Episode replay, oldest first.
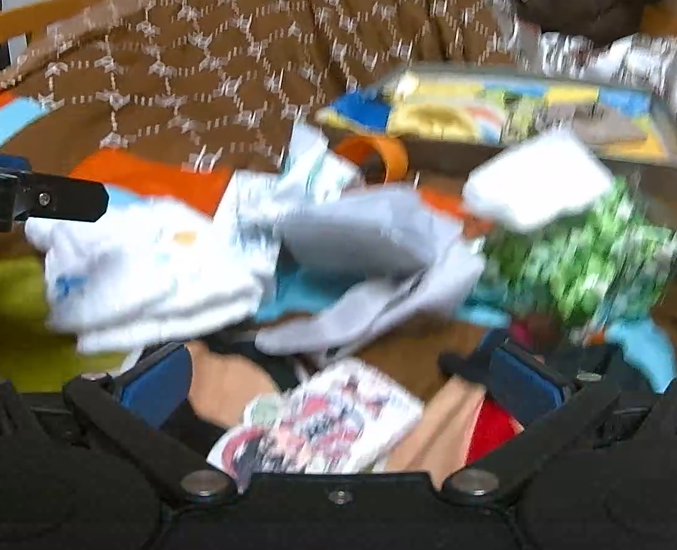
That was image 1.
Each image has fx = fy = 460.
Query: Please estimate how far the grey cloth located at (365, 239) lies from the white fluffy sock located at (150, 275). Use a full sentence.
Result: The Euclidean distance from the grey cloth located at (365, 239) to the white fluffy sock located at (150, 275) measures 0.133 m.
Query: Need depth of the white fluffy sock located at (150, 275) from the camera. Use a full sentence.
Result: Along the camera's viewing axis, the white fluffy sock located at (150, 275) is 0.261 m out.
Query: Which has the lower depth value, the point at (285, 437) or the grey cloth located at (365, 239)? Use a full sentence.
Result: Comparing the point at (285, 437) with the grey cloth located at (365, 239), the nearer to the camera is the point at (285, 437).
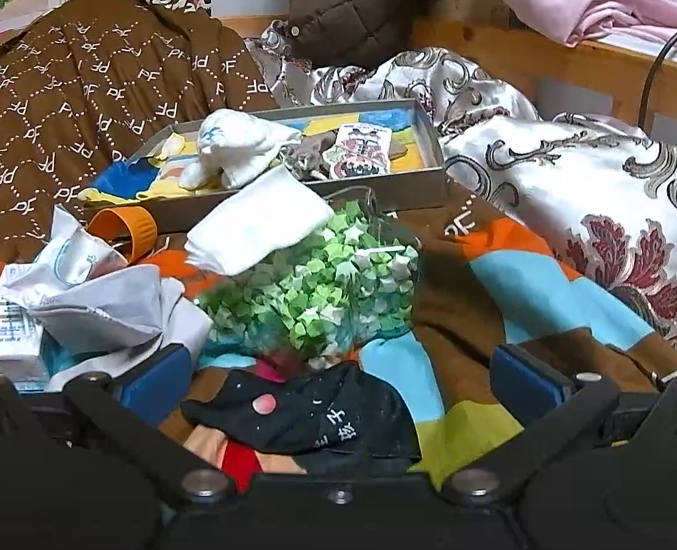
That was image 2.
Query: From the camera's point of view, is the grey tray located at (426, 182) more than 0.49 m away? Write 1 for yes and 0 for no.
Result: 0
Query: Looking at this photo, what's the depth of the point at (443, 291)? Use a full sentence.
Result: The camera is separated from the point at (443, 291) by 0.302 m.
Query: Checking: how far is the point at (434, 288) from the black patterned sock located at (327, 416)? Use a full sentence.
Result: Measured point to point, the point at (434, 288) and the black patterned sock located at (327, 416) are 0.120 m apart.
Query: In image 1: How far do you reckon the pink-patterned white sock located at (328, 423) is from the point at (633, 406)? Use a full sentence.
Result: The distance separating the pink-patterned white sock located at (328, 423) and the point at (633, 406) is roughly 0.155 m.
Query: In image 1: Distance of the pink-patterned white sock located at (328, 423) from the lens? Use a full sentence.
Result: The distance between the lens and the pink-patterned white sock located at (328, 423) is 0.208 m.
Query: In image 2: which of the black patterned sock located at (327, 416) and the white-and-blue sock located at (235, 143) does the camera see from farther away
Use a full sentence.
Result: Of the black patterned sock located at (327, 416) and the white-and-blue sock located at (235, 143), the more remote from the camera is the white-and-blue sock.
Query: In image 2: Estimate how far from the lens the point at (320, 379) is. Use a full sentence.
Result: The distance between the lens and the point at (320, 379) is 0.249 m.
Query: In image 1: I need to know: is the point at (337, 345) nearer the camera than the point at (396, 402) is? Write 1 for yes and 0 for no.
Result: 0
